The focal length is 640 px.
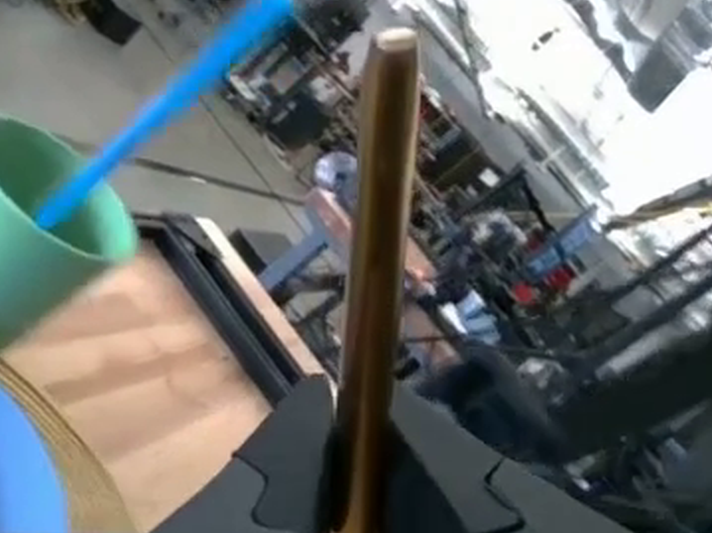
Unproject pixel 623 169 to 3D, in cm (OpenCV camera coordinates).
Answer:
(170.8, -61.9, 433.0)

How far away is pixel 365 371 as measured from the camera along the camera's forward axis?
0.262ft

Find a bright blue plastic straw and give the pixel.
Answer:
(165, 94)

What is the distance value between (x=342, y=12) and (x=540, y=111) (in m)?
1.581

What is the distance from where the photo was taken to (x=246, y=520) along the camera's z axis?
5.9 centimetres

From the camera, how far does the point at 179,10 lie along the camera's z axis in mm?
4602

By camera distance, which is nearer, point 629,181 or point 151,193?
point 151,193

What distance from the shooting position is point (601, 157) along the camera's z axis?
4.490 metres

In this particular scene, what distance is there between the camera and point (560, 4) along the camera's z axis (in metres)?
4.390

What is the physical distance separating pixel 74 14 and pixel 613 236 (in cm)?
329.9

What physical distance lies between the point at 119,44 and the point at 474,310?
333.5 centimetres

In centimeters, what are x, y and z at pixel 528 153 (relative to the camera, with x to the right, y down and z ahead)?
(116.2, -76.6, 454.9)

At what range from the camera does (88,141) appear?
8.947ft

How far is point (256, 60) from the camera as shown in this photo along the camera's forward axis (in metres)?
4.911

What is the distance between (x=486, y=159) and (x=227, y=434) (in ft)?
14.132

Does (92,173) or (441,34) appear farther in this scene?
(441,34)

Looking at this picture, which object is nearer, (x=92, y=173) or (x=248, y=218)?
(x=92, y=173)

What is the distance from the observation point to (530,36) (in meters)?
4.449
